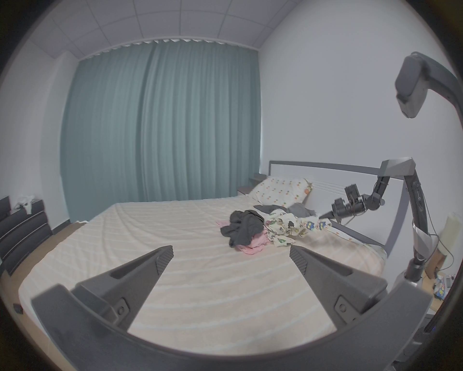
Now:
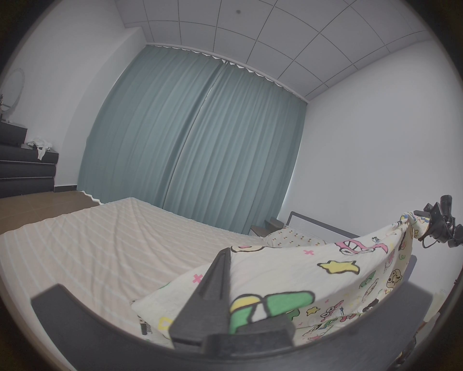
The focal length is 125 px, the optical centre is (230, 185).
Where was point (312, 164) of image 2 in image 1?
[275, 108]
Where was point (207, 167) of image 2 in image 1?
[173, 147]
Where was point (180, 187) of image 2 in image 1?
[156, 176]
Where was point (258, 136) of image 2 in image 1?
[213, 99]
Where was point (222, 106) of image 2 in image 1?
[168, 84]
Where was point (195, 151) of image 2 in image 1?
[156, 137]
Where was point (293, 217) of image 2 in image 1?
[272, 165]
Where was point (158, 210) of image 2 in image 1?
[141, 204]
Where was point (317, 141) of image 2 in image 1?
[275, 84]
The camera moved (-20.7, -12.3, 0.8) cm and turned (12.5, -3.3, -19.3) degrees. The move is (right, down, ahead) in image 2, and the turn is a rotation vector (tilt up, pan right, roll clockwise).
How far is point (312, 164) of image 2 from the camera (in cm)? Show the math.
Same point in image 1: (275, 108)
Lens distortion: too large to triangulate
Depth by eye ≈ 152.1 cm
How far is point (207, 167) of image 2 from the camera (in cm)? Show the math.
Same point in image 1: (173, 147)
Lens distortion: too large to triangulate
Depth by eye ≈ 163.1 cm
